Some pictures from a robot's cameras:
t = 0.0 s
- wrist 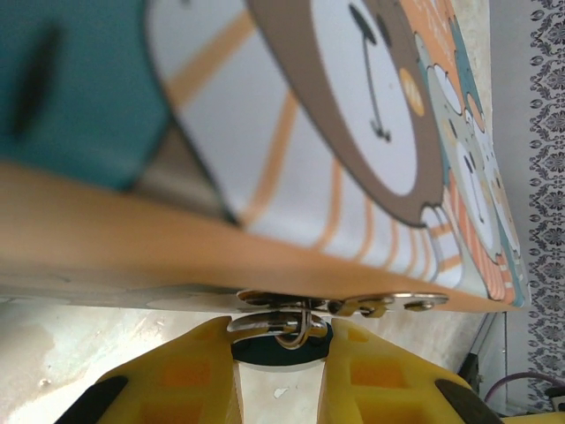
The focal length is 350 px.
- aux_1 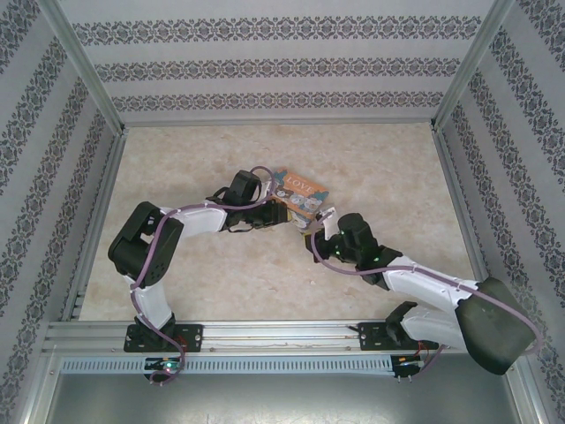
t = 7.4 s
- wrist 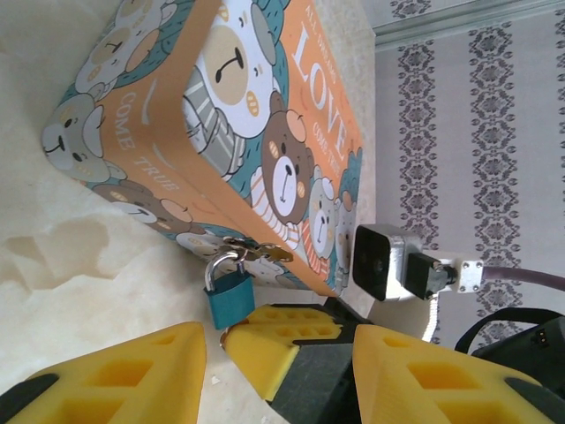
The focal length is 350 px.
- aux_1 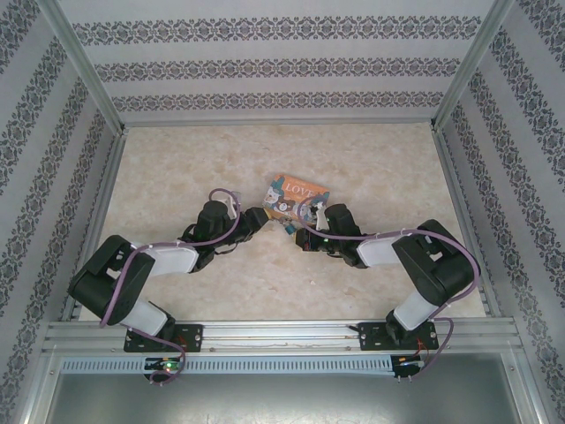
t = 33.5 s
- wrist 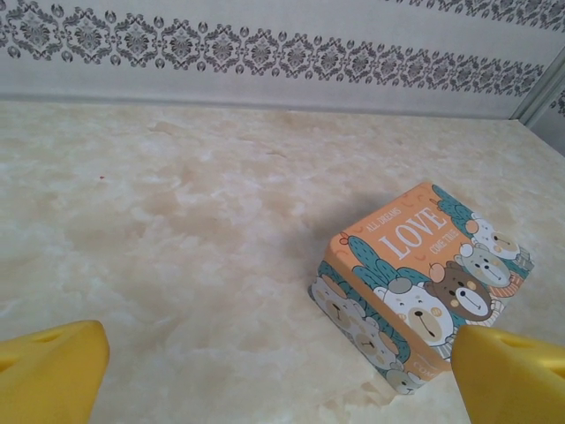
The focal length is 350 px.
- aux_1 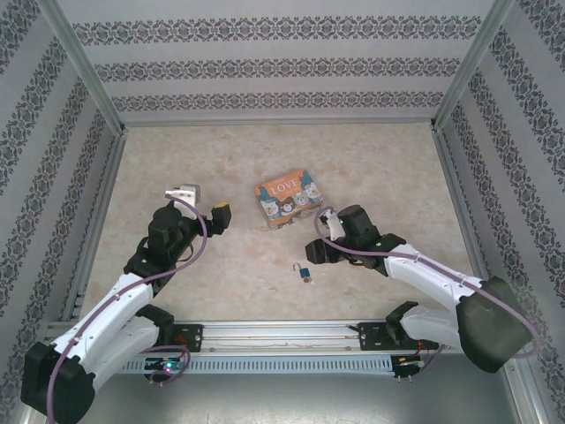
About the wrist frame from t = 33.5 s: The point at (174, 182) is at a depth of 40.2 cm.
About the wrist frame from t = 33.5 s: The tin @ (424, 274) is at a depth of 28.1 cm.
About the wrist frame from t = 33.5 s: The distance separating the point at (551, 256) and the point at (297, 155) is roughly 35.9 cm.
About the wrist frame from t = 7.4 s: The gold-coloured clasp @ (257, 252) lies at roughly 16.5 cm from the camera.
